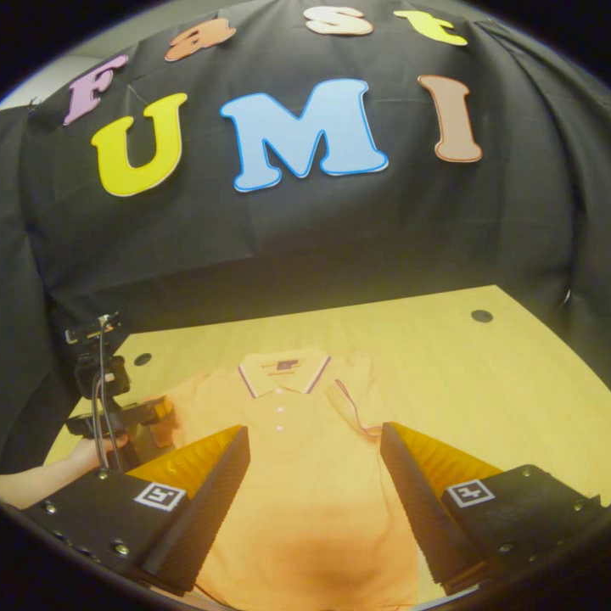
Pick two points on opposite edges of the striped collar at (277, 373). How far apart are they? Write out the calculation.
Real span ~ 15.2 cm
Opposite edges: (241, 377), (323, 369)
Apparent span = sqrt((323 - 241)**2 + (377 - 369)**2) = 82 px
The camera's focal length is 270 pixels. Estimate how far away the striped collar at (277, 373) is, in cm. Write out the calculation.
Distance from the camera = focal length * real span / apparent span = 270 * 15.2 / 82 = 50.0 cm
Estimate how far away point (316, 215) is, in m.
0.586
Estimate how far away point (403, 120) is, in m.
0.462
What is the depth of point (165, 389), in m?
0.466
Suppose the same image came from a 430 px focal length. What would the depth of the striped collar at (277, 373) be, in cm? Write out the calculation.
Distance from the camera = focal length * real span / apparent span = 430 * 15.2 / 82 = 79.7 cm
